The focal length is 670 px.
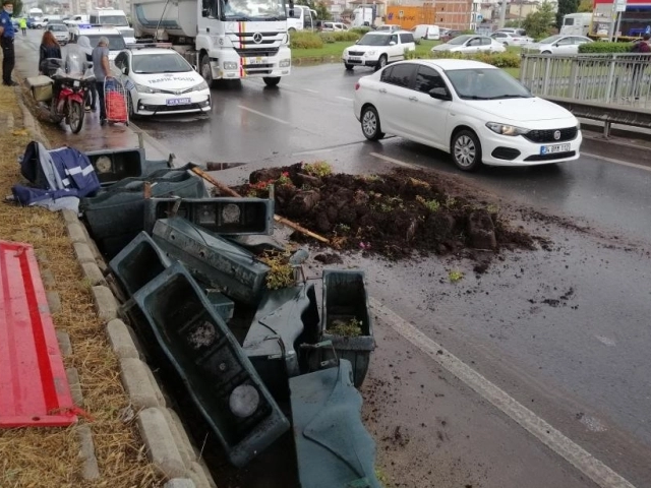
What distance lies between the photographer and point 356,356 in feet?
14.8

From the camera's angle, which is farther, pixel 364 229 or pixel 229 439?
pixel 364 229

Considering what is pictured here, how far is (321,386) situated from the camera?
3.93 metres

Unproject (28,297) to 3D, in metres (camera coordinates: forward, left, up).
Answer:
(4.77, 2.16, -0.39)

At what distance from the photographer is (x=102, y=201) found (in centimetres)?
684

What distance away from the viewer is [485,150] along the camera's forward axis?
10666 millimetres

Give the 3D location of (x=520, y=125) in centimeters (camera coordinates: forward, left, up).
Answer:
(1050, -304, 185)

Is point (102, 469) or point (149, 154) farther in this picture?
point (149, 154)

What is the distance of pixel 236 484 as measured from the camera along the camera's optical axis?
378 centimetres

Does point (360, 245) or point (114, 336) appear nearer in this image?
point (114, 336)

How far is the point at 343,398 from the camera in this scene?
3773mm

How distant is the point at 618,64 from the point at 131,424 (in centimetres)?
1413

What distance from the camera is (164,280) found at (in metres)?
4.48

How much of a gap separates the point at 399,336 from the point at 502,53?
110 ft

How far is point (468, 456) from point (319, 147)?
9.31 metres

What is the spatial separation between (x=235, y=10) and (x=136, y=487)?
1978 cm

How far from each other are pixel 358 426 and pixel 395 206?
4.91 m

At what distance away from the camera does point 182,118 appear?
636 inches

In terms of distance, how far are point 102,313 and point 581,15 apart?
200 feet

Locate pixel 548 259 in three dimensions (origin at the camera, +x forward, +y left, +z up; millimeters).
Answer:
(7249, -2402, -170)

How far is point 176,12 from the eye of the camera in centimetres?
2384

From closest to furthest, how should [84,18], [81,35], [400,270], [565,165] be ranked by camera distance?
[400,270], [565,165], [81,35], [84,18]

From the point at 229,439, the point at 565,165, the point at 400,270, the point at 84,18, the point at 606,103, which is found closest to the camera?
the point at 229,439
